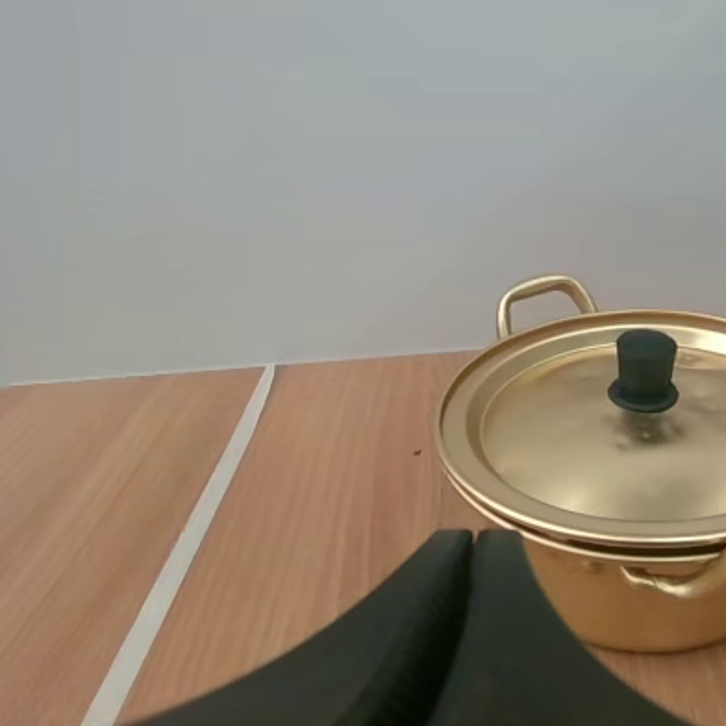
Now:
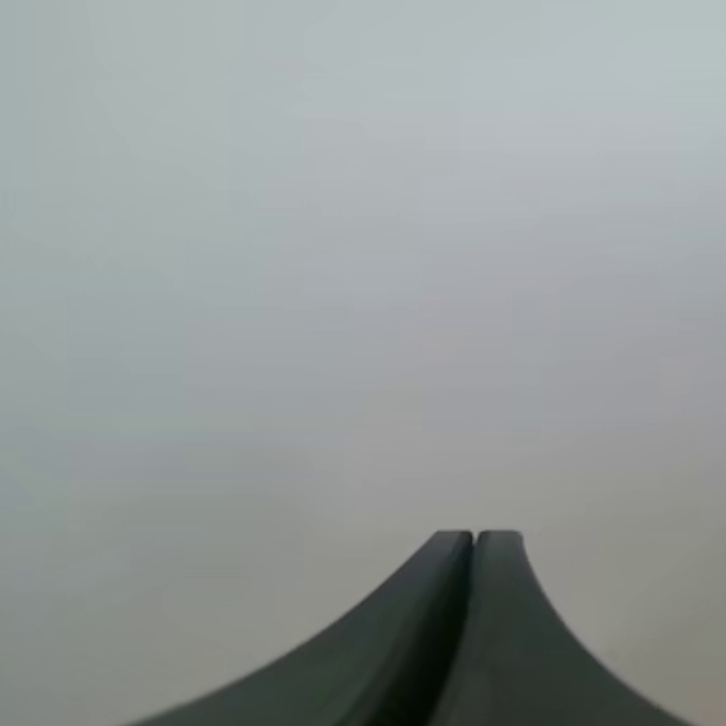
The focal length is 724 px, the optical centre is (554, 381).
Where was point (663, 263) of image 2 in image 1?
out of view
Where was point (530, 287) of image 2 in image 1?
out of view
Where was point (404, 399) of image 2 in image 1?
out of view
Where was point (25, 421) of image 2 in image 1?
out of view
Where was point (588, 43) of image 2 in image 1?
out of view
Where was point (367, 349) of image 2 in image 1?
out of view
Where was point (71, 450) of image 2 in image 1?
out of view
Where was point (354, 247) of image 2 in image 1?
out of view
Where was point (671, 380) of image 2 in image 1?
out of view
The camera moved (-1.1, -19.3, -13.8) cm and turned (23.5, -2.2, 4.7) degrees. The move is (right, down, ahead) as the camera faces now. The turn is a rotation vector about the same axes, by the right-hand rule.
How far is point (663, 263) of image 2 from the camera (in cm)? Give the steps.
Same point in image 1: out of view, so can't triangulate
Depth ≈ 55.1 cm
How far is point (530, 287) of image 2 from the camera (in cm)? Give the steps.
Same point in image 1: out of view, so can't triangulate
Depth ≈ 54.3 cm
